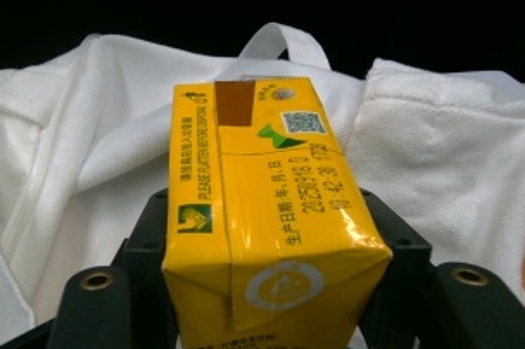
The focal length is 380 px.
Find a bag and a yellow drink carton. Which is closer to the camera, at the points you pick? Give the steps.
Bag: pixel (16, 154), depth ≈ 13.6 cm
Yellow drink carton: pixel (277, 258), depth ≈ 5.8 cm
Compare the depths: 5.8 < 13.6
Closer to the camera: yellow drink carton
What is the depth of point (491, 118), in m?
0.10
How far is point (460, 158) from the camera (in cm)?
10.7
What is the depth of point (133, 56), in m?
0.18
